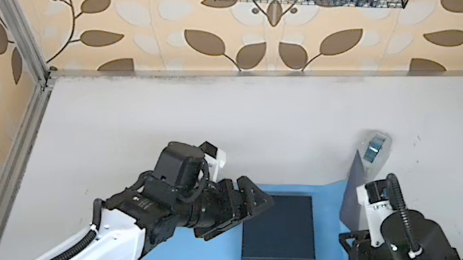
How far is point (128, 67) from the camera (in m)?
1.26
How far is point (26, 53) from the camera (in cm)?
119.8
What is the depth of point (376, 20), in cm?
113.4
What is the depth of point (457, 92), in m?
1.19
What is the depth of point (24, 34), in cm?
115.3
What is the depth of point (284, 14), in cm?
112.8
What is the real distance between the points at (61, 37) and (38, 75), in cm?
12.7
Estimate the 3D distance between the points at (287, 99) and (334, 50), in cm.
16.8
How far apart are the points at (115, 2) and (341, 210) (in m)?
0.69
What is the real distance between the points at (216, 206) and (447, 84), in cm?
76.5
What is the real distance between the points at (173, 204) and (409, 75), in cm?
82.5
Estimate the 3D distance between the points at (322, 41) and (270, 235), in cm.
53.0
